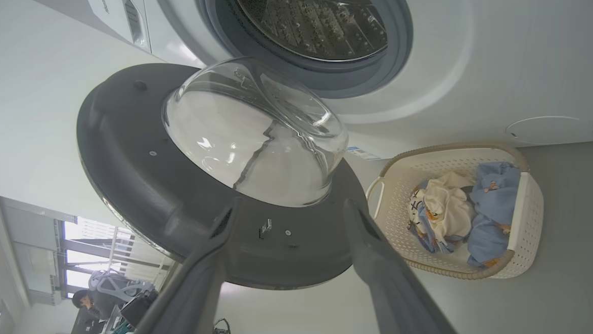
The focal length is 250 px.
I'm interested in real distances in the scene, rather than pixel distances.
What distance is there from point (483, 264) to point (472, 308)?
9.7cm

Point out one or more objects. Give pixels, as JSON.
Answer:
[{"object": "person", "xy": [83, 301]}]

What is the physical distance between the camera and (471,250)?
461mm

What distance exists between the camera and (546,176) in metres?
0.443

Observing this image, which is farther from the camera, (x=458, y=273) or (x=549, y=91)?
(x=458, y=273)

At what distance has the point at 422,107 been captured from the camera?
0.450 meters

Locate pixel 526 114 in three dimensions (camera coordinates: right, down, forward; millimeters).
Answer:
(345, -79, 379)

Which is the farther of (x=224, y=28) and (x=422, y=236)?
(x=422, y=236)

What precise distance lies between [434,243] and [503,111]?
290 mm

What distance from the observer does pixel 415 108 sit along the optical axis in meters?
0.467

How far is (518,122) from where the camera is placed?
40.2cm

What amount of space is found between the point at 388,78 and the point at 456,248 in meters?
0.376

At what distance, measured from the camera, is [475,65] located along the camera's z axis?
1.056 feet

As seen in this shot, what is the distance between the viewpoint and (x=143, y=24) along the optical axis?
0.485 meters

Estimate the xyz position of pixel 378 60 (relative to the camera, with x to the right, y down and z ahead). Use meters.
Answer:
(0.136, -0.177, 0.434)

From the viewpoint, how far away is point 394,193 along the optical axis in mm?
616

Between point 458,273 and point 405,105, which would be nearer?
point 458,273

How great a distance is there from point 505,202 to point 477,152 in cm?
10.3
